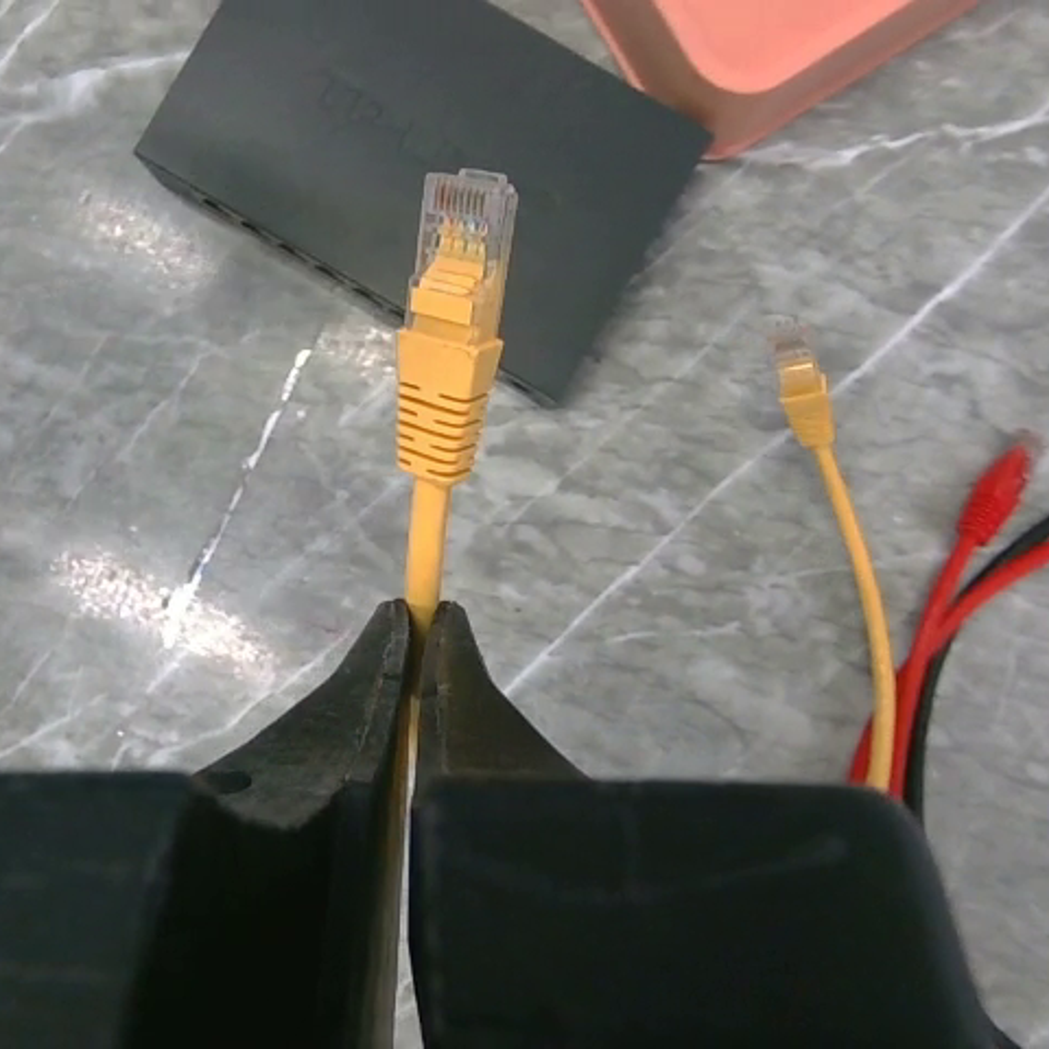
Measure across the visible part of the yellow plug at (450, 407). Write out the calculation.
True size ≈ 1.3 cm
Edges: (398, 398), (484, 413)
Size in the image = √((484 - 398)² + (413 - 398)²) = 87 px
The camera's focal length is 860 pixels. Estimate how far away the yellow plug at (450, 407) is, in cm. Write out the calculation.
Distance from the camera = focal length × true size / size in the image = 860 × 1.3 / 87 = 12.9 cm
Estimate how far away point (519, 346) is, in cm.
27.4
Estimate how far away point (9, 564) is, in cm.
30.0
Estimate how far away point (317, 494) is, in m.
0.299
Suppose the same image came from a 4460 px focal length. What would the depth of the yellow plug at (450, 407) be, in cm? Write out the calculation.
Distance from the camera = focal length × true size / size in the image = 4460 × 1.3 / 87 = 66.6 cm
